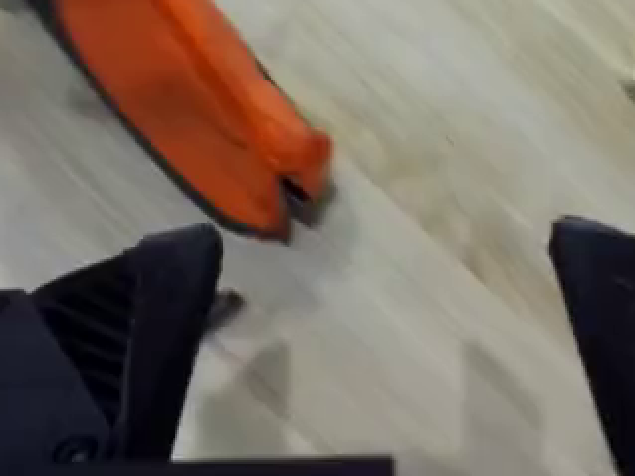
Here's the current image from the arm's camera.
How far into the scene is the spot at (211, 453), counting from the camera? Answer: 40.6 cm
I'd like the distance from the camera to the bag at (154, 60). Answer: 37.2 cm
Between the spot at (608, 16) and the spot at (426, 363), which is further from where the shot was taken? Answer: the spot at (608, 16)
Find the distance between the spot at (200, 431) and the camera. Answer: 40.7 cm
please estimate depth for the spot at (426, 423) Answer: 42.0 cm
i need the depth for the spot at (347, 50) Answer: 46.4 cm
Let me know whether the spot at (202, 455) is farther from the camera than 23 cm. Answer: yes
